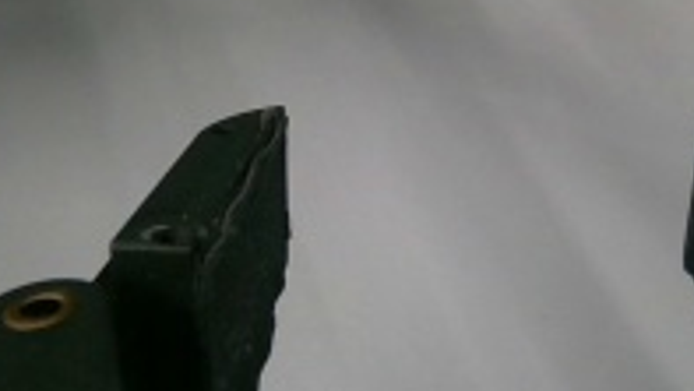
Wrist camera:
### Not the pixel distance, the real one: how far is the spot at pixel (135, 336) from the spot at pixel (44, 65) (inches)? Round it.
Approx. 11 inches.

### Q: distance between the spot at pixel (512, 318) and the spot at pixel (220, 163) (inches)? Round it.
Approx. 5 inches.

### Estimate the true distance between the spot at pixel (547, 75) and the spot at pixel (392, 156). (in inches) Round it.
Approx. 2 inches.

